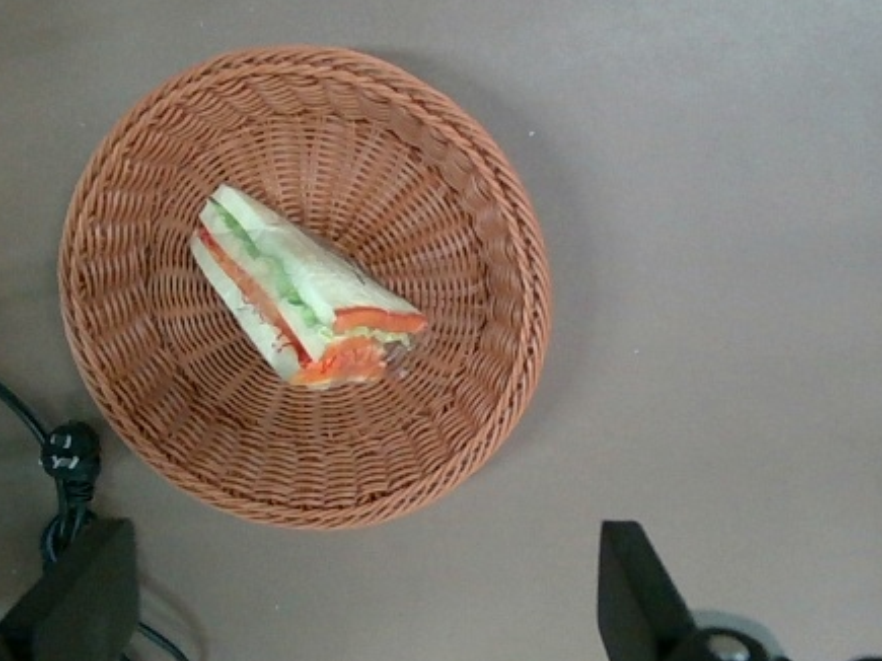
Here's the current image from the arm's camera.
Q1. Is the round reddish-brown basket at column 122, row 392 narrow enough for fingers limited to a 70 cm opening?
A1. yes

Q2. For a robot that picked up the sandwich, which way would it carry it to reach the round reddish-brown basket at column 122, row 392, left or right in the frame?
A2. left

